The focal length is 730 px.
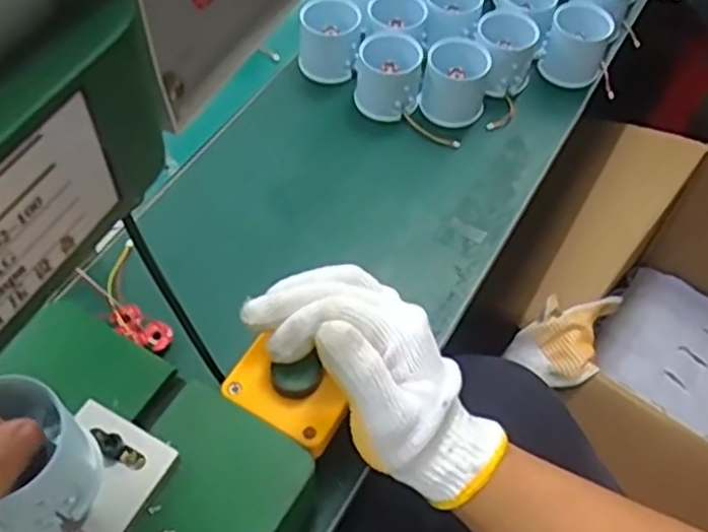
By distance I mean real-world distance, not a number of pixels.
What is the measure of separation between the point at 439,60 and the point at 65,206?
1.686 feet

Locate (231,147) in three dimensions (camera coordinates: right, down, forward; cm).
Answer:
(-10.0, -9.7, 59.8)

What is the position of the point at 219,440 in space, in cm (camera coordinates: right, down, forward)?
(-7.3, 9.4, 39.3)

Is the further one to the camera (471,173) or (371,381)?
(471,173)

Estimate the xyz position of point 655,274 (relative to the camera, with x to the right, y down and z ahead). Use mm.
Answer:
(511, 15, 1235)

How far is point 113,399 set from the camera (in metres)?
0.400

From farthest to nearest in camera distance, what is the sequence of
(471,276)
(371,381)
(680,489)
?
(680,489)
(471,276)
(371,381)

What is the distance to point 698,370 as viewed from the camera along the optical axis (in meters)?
1.154

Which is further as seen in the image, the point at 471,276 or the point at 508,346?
the point at 508,346

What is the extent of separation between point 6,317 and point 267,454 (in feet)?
0.855

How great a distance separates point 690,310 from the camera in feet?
3.947

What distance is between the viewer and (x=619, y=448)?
80.3cm

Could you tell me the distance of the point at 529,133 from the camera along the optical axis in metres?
0.628

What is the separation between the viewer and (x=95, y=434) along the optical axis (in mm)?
377

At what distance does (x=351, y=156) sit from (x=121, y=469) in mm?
323

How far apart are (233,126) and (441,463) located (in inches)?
13.35

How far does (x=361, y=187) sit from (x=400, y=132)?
0.074m

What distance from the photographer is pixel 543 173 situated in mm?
599

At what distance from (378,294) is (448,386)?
0.065 metres

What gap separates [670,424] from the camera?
2.557 feet

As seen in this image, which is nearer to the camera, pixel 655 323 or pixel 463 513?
pixel 463 513

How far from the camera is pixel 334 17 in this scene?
64.0 cm

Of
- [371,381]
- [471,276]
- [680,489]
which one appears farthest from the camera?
[680,489]
